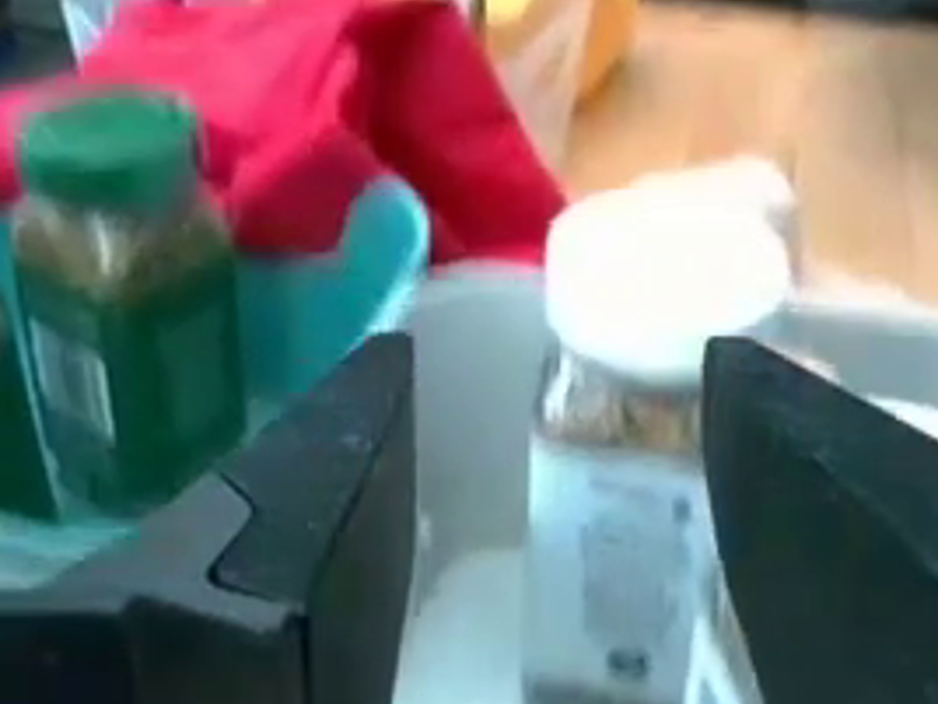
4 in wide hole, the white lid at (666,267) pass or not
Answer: yes
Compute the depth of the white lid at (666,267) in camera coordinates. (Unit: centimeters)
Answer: 20.8 cm
